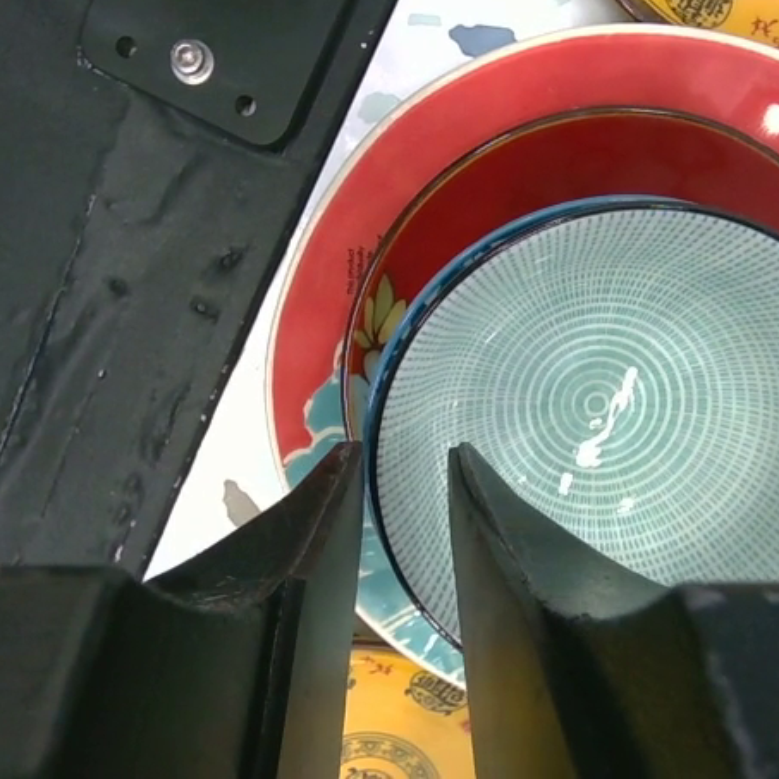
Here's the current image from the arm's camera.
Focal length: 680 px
am I lined up on the red teal-rimmed plate located at (745,86) to within 5 cm
nope
Report the distance the patterned bowl located at (699,417) lies ahead of the fingertips along the gripper's heading.
about 2.1 cm
How much left-right adjustment before the fingers are lined up with the patterned bowl located at (699,417)?
right: 7.6 cm
